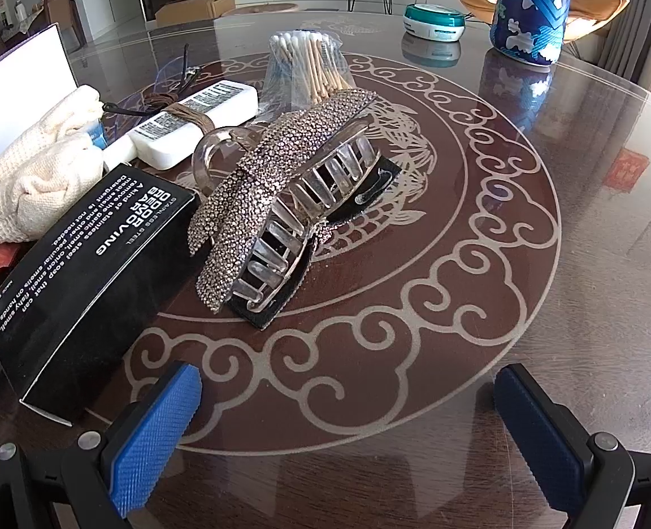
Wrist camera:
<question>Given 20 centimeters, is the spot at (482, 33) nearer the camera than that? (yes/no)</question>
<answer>No.</answer>
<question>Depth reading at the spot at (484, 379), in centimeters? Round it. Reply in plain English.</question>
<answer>The spot at (484, 379) is at a depth of 11 centimeters.</answer>
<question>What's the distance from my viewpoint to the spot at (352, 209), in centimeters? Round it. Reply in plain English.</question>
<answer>The camera is separated from the spot at (352, 209) by 14 centimeters.</answer>
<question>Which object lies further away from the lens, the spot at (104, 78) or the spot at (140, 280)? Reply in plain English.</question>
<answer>Out of the spot at (104, 78) and the spot at (140, 280), the one further from the camera is the spot at (104, 78).</answer>
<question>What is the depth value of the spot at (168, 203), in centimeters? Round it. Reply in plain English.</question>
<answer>The estimated depth of the spot at (168, 203) from the camera is 12 centimeters.</answer>
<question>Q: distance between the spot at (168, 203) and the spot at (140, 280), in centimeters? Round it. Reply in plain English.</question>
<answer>A straight line from the spot at (168, 203) to the spot at (140, 280) would be 3 centimeters long.</answer>
